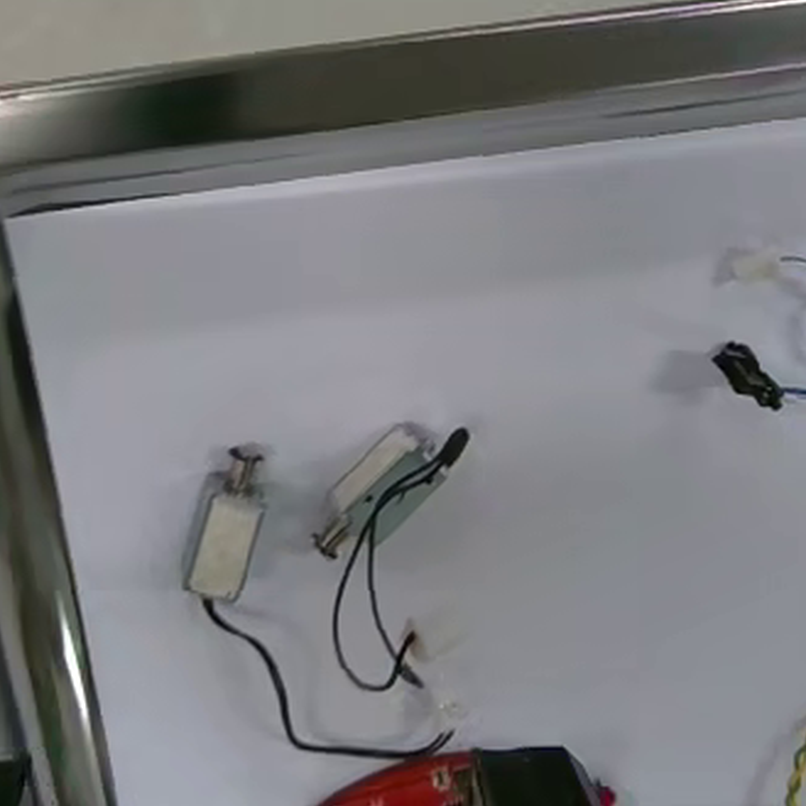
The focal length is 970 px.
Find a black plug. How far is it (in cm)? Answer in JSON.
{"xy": [741, 368], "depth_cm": 18.3}
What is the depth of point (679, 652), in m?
0.207
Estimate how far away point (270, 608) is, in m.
0.194
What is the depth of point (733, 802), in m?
0.220
